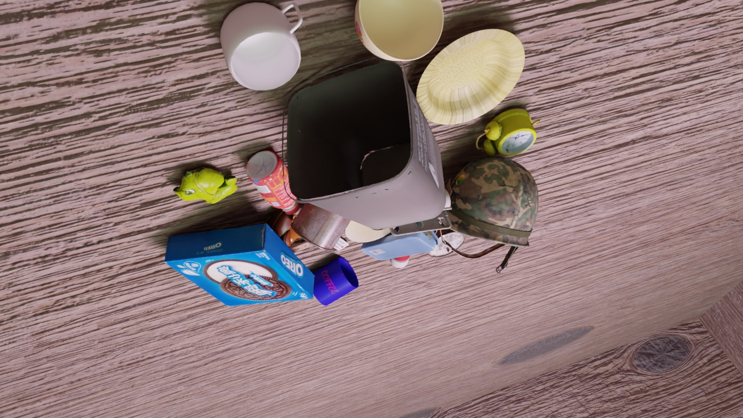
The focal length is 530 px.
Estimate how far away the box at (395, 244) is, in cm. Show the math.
Opposite edges: (362, 251), (437, 237)
Real size ≈ 15.8 cm
Apparent size = √((437 - 362)² + (251 - 237)²) = 76 px
Distance = focal length × real size / apparent size = 530 × 15.8 / 76 = 110.2 cm
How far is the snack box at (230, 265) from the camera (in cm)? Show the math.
Opposite edges: (172, 268), (297, 257)
Real size ≈ 23.8 cm
Apparent size = √((297 - 172)² + (268 - 257)²) = 125 px
Distance = focal length × real size / apparent size = 530 × 23.8 / 125 = 100.9 cm
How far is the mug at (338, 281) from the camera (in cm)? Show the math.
Opposite edges: (313, 294), (353, 270)
Real size ≈ 10.6 cm
Apparent size = √((353 - 313)² + (294 - 270)²) = 47 px
Distance = focal length × real size / apparent size = 530 × 10.6 / 47 = 119.5 cm
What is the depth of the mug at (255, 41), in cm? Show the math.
Opposite edges: (260, 2), (260, 91)
Real size ≈ 11.2 cm
Apparent size = 91 - 2 = 89 px
Distance = focal length × real size / apparent size = 530 × 11.2 / 89 = 66.7 cm
